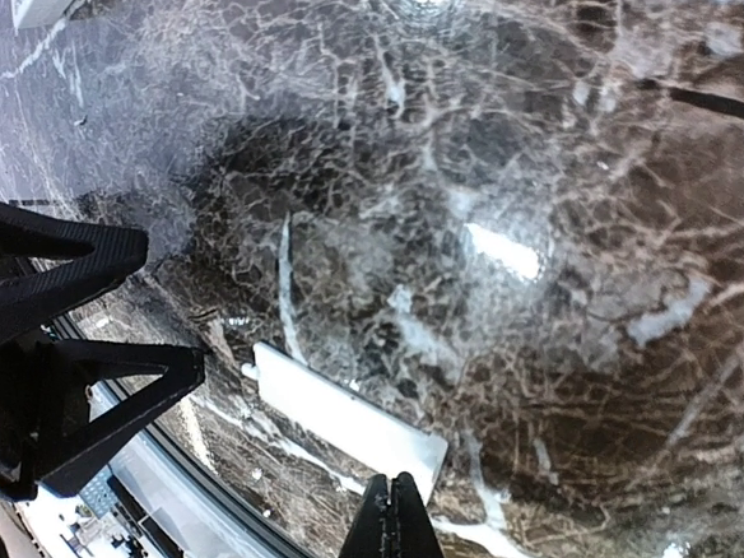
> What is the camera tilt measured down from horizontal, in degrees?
46 degrees
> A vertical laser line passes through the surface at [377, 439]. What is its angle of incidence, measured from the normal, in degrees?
1 degree
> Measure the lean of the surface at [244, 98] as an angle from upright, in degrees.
90 degrees
